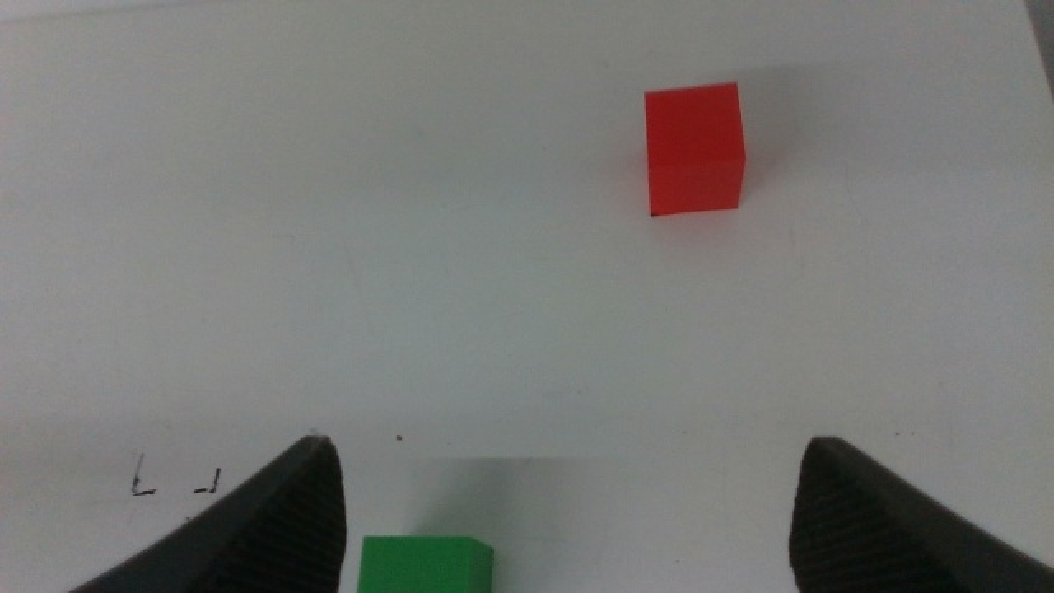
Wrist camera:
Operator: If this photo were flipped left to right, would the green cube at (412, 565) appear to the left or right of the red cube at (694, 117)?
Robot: Right.
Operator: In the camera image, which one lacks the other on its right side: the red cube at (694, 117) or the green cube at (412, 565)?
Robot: The red cube.
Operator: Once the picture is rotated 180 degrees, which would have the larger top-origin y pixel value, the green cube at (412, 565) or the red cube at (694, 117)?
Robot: The red cube.
